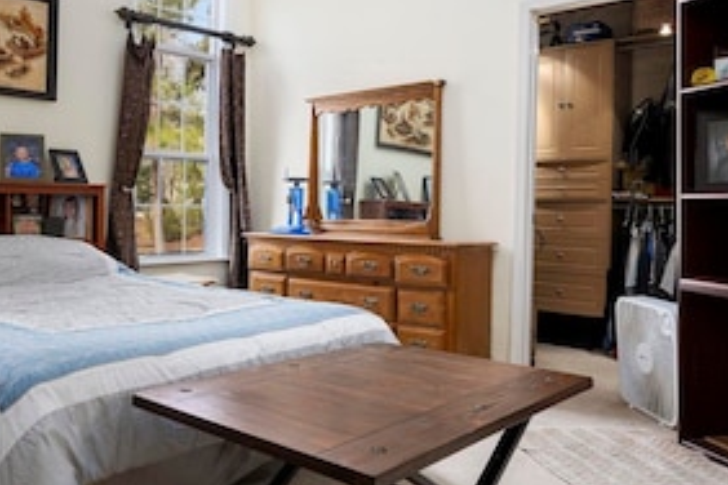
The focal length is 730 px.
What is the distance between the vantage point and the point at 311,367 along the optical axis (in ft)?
7.15

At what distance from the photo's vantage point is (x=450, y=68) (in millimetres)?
4425

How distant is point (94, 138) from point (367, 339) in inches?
100

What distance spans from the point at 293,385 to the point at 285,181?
11.1ft

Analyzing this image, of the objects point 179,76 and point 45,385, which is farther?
point 179,76

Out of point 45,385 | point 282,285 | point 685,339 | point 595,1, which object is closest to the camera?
point 45,385

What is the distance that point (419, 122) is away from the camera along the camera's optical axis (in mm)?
4526

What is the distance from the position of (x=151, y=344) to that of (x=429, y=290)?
2219 mm

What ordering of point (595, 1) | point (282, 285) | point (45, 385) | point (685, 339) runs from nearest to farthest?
point (45, 385)
point (685, 339)
point (595, 1)
point (282, 285)

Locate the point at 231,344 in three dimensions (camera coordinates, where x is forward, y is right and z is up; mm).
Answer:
(2227, -422, -314)

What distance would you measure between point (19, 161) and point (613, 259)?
4.01m

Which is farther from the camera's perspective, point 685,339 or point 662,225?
point 662,225

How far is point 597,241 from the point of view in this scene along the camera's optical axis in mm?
5356

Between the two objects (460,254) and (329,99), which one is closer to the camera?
(460,254)

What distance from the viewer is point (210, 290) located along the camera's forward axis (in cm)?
324

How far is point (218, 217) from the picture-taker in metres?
5.19

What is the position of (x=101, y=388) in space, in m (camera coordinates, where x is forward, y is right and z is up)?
(1.79, -0.68, -0.37)

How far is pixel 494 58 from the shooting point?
4.24 metres

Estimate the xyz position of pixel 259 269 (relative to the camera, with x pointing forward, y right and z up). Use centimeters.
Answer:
(478, -72, -18)

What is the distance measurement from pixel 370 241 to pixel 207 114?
1.69 metres

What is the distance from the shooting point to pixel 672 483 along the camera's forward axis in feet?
9.41

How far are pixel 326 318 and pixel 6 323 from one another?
44.1 inches

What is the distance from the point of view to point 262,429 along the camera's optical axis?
5.05ft
